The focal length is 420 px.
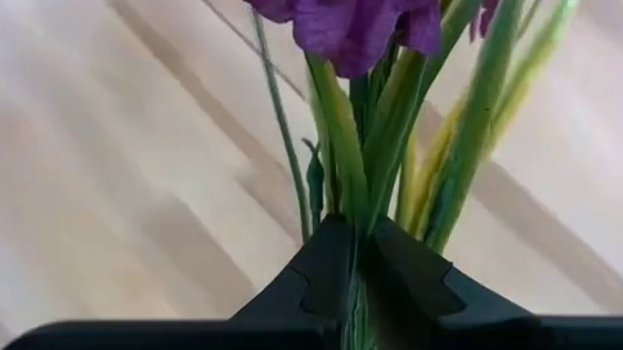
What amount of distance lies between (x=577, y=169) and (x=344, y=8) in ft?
0.533

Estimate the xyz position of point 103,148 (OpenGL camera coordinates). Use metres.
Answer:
(-0.125, 0.016, -0.254)

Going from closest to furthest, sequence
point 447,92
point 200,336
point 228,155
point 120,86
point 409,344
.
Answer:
1. point 200,336
2. point 409,344
3. point 447,92
4. point 228,155
5. point 120,86

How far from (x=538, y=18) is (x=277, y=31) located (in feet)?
0.448

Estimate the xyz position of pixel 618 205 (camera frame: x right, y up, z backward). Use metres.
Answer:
(0.140, -0.014, -0.185)

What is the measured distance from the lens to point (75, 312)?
249 millimetres

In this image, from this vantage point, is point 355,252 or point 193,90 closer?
point 355,252

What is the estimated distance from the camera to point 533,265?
0.191m

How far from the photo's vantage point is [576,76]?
7.65 inches

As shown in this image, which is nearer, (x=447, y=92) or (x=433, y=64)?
(x=433, y=64)

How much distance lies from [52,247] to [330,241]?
0.237m

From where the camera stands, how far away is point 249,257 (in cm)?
22.6

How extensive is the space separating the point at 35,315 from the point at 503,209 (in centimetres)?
27.2

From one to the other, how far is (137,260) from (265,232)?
7.9 cm

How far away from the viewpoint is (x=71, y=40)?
269 millimetres

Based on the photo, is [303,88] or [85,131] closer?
[303,88]

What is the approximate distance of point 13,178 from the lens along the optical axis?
269 millimetres

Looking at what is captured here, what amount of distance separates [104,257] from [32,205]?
6.3cm

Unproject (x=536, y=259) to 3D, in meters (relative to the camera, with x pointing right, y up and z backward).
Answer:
(0.104, -0.039, -0.191)

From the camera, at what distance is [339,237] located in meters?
0.088

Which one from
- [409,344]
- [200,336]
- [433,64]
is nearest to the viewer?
[200,336]

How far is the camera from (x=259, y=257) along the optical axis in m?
0.224

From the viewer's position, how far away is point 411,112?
100 millimetres
